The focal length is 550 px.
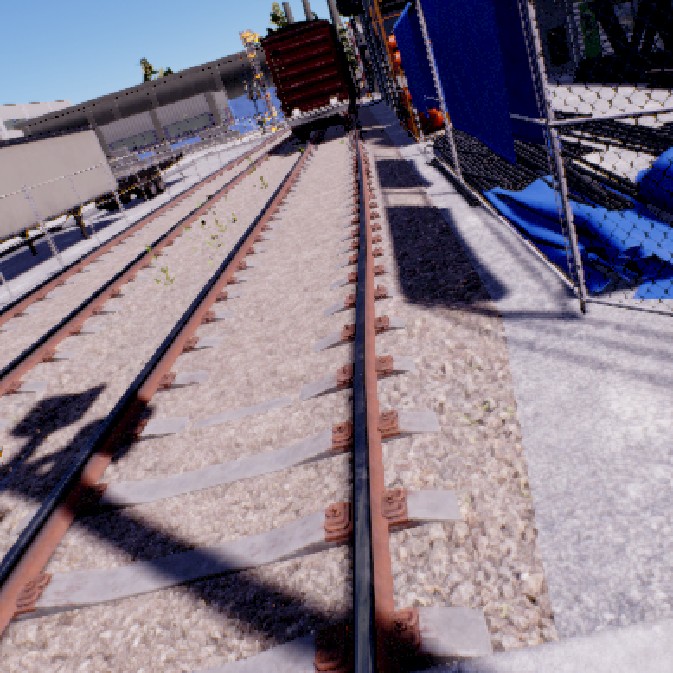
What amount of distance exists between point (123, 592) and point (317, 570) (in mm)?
1110

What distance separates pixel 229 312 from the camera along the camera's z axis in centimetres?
667

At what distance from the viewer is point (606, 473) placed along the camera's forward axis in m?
2.97

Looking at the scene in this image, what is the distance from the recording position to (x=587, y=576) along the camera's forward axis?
252cm

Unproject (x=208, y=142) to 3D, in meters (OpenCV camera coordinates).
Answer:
(-16.55, -25.38, 69.70)

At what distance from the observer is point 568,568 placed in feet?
8.49

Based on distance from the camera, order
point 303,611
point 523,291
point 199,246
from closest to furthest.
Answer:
point 303,611
point 523,291
point 199,246

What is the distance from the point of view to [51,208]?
19.0 metres

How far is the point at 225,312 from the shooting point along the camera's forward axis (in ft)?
21.9

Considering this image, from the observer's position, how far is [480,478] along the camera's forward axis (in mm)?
3176

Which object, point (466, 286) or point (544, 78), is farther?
point (466, 286)

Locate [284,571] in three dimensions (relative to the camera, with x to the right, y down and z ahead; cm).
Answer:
(-26, 117, 305)

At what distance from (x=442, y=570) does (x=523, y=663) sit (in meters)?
0.59

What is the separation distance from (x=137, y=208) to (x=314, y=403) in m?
24.7

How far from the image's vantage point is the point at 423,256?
21.2 ft

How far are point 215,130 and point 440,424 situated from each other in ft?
242

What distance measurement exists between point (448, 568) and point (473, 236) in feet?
16.3

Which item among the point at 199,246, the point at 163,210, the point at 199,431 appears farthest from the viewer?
the point at 163,210

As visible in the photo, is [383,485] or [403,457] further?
[403,457]

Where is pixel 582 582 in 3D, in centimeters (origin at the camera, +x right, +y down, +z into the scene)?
(106, 103, 251)

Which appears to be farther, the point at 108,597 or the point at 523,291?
the point at 523,291

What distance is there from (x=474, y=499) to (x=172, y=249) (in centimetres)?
968

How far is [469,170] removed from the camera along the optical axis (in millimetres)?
9428
